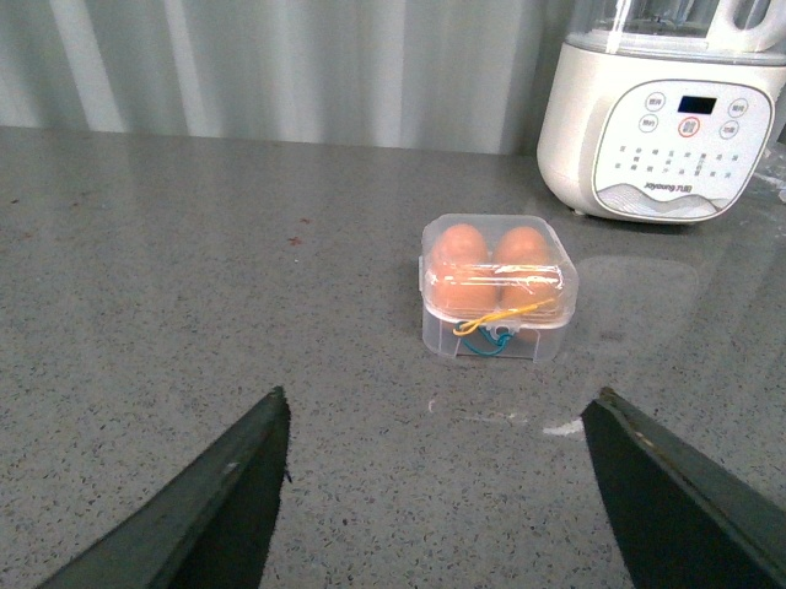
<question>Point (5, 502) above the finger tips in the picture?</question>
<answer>no</answer>
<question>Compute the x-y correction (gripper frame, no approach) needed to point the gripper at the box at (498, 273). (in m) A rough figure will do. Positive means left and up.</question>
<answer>-0.06, -0.07</answer>
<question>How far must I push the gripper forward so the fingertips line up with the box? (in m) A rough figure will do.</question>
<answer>0.20</answer>
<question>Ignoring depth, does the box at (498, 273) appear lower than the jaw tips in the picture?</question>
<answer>no</answer>
